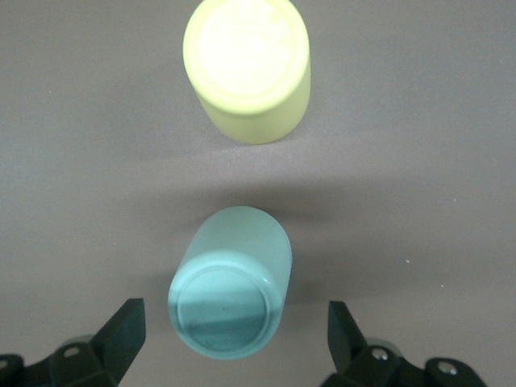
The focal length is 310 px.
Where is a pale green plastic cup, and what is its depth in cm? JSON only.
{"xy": [230, 282], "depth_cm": 14.5}
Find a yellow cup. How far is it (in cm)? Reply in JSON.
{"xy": [246, 48], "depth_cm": 13.5}
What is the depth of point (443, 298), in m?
0.23
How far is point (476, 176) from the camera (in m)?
0.22
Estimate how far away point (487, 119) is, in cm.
21.2
